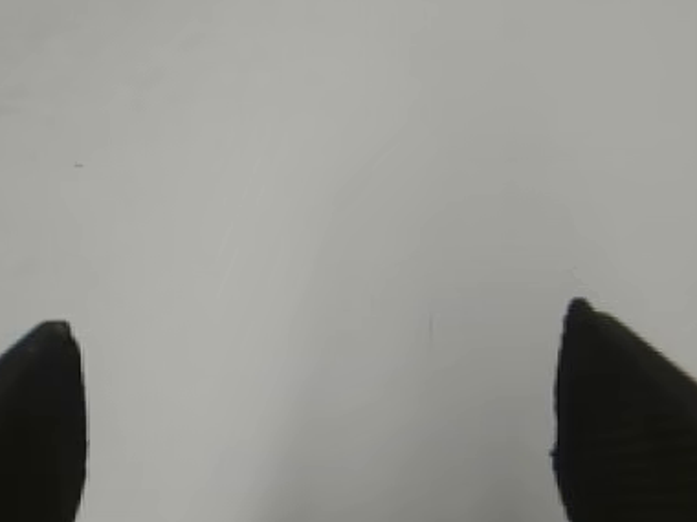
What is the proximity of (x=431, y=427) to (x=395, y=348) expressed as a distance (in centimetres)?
3.4

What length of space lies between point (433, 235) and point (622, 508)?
293 millimetres

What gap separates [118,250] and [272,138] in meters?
0.088

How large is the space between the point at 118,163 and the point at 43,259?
5.6cm

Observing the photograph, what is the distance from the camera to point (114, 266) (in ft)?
1.240

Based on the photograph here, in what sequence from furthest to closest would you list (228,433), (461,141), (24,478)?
(461,141) → (228,433) → (24,478)

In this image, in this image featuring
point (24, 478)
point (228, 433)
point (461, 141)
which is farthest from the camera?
point (461, 141)

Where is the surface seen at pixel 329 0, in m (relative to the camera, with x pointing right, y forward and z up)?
(-0.010, 0.463, 0.137)

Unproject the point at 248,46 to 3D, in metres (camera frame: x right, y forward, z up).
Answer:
(-0.050, 0.444, 0.108)

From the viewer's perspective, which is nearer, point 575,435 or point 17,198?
point 575,435

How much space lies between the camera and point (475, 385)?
1.179 feet

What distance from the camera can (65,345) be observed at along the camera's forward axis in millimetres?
110

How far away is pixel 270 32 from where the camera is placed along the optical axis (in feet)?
1.476

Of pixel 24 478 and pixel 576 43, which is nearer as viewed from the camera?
pixel 24 478

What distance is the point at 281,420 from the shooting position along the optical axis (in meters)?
0.348

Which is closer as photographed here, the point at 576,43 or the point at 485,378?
the point at 485,378

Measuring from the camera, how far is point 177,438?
0.343 metres

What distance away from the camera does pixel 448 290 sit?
380mm

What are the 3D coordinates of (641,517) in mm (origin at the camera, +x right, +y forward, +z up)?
(30, 98, -27)

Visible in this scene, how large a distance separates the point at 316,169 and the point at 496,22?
0.436ft

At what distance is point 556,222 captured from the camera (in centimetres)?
39.9

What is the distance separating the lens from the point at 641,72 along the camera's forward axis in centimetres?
44.6
